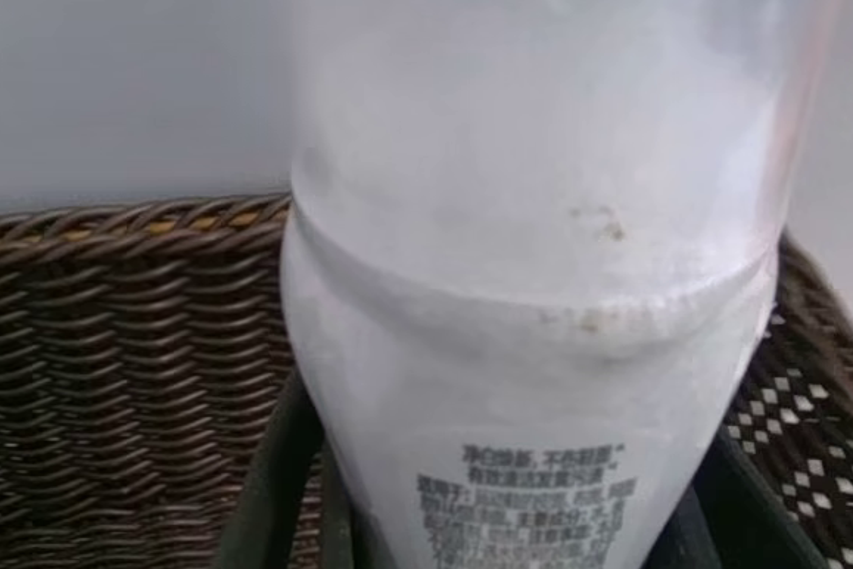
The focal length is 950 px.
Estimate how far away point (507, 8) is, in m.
0.086
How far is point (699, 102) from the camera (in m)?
0.091
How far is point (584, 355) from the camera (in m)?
0.097
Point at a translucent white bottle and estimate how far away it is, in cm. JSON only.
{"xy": [557, 16], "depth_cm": 8.6}
